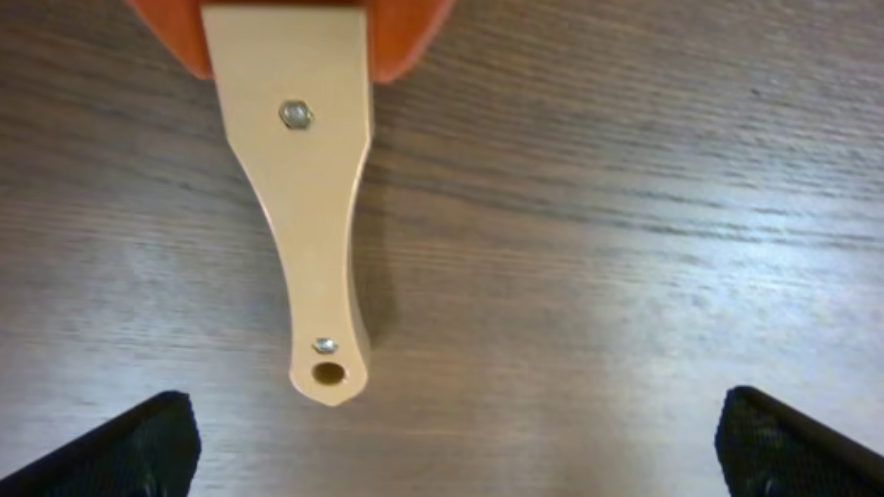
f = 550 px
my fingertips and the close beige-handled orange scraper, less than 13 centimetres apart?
Yes
